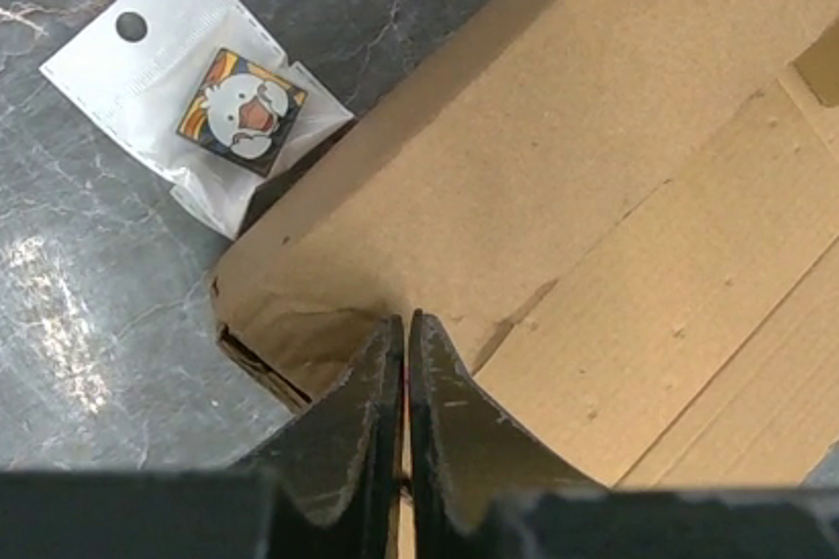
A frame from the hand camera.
[request] Teleop here, how wide is the small packet so I can set the jaws (meters)? Tell me briefly.
[reply] 0.061 m
[request] Judging from the image, how far is the box at (617,182) from the small packet at (172,70) (meters)? Tell me briefly.
[reply] Around 0.121 m.
[request] Which is the closer of the two, the box or the small packet? Tell me briefly.
[reply] The box is the nearer one.
